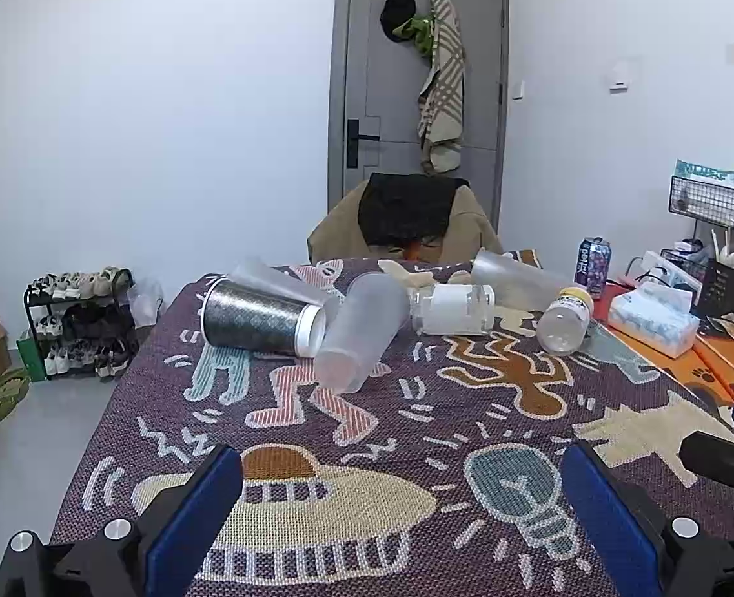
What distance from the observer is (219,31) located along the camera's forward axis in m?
1.46

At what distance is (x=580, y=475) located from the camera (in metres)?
0.09

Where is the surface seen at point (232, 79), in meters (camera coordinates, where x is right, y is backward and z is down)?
(-0.637, -1.566, -1.017)

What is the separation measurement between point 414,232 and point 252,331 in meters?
0.80

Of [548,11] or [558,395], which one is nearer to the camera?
[558,395]

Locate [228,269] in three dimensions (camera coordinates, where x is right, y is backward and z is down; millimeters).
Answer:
(-683, -1884, -153)

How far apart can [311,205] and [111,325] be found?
1152 millimetres

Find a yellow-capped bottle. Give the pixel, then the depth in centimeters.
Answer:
(565,320), 45.9 centimeters

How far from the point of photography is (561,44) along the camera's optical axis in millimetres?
1285

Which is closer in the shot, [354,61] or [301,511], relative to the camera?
[301,511]

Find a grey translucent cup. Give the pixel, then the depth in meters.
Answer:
[513, 278], 0.598 meters

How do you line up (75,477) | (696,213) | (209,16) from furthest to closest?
(209,16) → (696,213) → (75,477)

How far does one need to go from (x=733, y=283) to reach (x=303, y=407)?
854 mm

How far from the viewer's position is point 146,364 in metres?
0.40

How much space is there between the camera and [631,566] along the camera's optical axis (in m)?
0.06

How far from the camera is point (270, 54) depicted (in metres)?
1.56

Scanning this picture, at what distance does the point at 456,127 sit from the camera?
167.2cm

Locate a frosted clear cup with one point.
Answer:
(363, 333)

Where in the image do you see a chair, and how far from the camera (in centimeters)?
[407,223], 116.5 centimeters

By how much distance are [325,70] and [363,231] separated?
3.197 feet

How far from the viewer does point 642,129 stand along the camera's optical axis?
97.0 cm

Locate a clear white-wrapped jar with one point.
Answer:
(452, 310)
